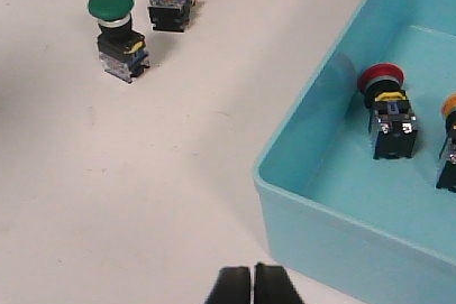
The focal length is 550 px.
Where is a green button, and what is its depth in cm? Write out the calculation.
Position in the image: (110, 3)
Endpoints: (88, 5), (133, 5)
Span in the image = 133 - 88 = 45 px
Actual span ~ 3.8 cm
Depth = focal length * actual span / span in the image = 550 * 3.8 / 45 = 46.4 cm
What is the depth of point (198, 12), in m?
0.587
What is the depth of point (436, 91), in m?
0.505
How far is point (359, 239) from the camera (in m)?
0.312
